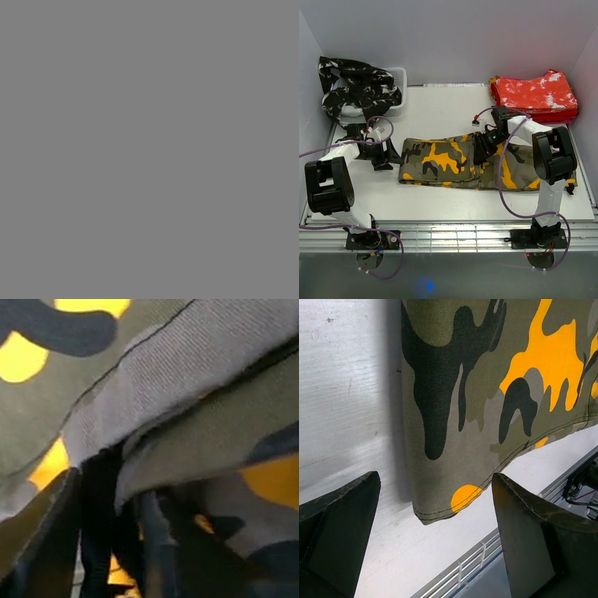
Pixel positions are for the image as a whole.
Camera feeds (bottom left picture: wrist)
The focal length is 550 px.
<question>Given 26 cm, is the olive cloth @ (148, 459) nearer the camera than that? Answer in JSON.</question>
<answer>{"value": true}</answer>
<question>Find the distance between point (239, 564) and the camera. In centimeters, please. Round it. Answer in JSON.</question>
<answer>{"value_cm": 9}</answer>
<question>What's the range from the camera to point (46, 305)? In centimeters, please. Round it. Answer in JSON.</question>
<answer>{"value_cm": 16}</answer>
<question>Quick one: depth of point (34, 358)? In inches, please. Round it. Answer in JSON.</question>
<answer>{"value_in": 7}</answer>
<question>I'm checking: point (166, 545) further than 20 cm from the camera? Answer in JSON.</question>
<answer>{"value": false}</answer>
